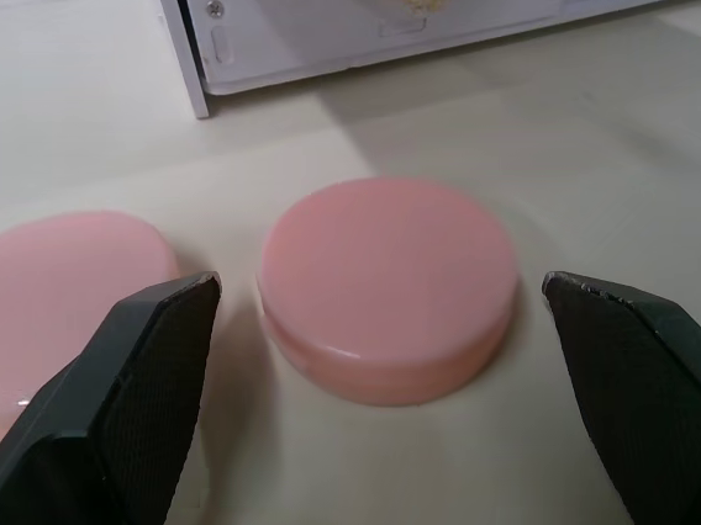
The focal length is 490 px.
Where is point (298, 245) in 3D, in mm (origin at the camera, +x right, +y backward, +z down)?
(-12, -110, -4)

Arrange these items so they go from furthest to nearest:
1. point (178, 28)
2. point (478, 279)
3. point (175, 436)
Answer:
point (178, 28), point (478, 279), point (175, 436)

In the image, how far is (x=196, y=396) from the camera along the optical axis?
0.089 metres

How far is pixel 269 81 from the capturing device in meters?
0.184

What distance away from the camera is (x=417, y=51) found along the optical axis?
193 millimetres

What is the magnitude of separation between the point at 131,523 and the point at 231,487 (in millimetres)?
30

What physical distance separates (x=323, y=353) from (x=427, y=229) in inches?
1.51

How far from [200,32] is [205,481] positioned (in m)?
0.145

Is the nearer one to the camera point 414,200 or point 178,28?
point 414,200

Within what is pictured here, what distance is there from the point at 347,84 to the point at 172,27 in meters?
0.074

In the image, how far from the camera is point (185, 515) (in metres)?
0.086

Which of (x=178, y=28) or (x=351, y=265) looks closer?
(x=351, y=265)

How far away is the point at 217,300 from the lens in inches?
3.89

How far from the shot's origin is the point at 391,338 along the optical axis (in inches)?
3.70

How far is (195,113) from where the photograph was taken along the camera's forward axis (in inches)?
7.33

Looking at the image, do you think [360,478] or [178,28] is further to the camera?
[178,28]

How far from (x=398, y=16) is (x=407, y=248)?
11.6 cm

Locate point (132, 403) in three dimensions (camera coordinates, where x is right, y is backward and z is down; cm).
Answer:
(-2.8, -6.1, 1.8)

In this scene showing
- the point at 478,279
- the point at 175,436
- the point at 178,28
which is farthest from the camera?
the point at 178,28

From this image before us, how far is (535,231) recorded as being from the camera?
131 millimetres

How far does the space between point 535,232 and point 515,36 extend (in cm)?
14.5

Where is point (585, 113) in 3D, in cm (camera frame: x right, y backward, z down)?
(8.7, -18.0, -5.5)

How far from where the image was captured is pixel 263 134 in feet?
0.599
